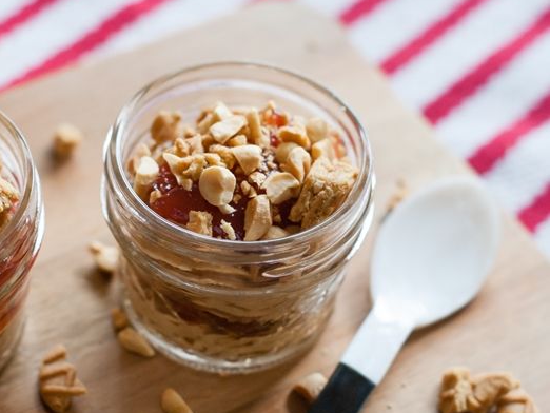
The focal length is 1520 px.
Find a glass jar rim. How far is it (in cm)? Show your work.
Location: (218, 242)
Opposite edges: (104, 145), (372, 175)
Size in the image = sqrt((372 - 104)^2 + (175 - 145)^2) = 270 px
Physical size: about 6.9 cm
Depth = focal length * physical size / size in the image = 1520 * 6.9 / 270 = 38.8 cm
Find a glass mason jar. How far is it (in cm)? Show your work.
Location: (227, 274)
Opposite edges: (231, 63), (231, 371)
Size in the image = 371 - 63 = 308 px
Physical size: about 8.1 cm
Depth = focal length * physical size / size in the image = 1520 * 8.1 / 308 = 40.0 cm
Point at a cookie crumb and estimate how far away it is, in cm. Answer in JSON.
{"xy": [58, 381], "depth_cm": 40.9}
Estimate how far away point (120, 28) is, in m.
0.543
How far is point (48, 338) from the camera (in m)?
0.422
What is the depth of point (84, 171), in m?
0.454
